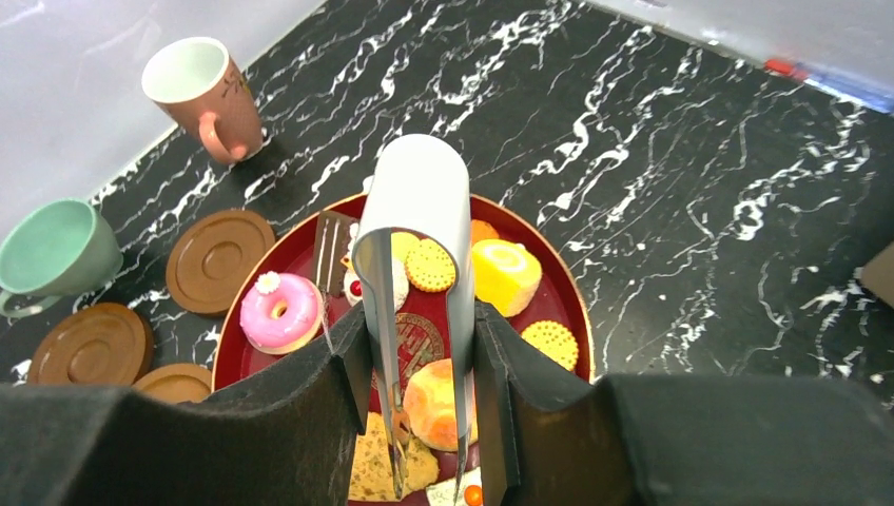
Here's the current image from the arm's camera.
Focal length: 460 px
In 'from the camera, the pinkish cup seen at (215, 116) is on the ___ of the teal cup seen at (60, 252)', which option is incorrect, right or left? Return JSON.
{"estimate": "left"}
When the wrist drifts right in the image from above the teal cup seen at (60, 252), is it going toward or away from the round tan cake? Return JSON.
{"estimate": "toward"}
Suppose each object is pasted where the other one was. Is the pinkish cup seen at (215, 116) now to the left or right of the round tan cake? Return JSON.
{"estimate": "right"}
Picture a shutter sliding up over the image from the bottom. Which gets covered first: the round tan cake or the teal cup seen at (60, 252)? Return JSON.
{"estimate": "the round tan cake"}
